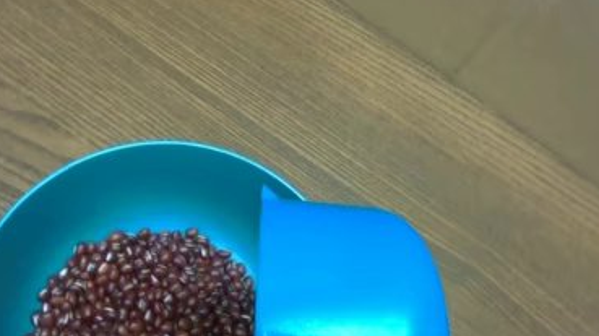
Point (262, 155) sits 38.8 centimetres from the camera.
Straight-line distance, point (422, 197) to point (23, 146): 29.1 centimetres.
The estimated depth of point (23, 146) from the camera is 33.2 centimetres.
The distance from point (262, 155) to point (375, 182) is 9.1 centimetres.
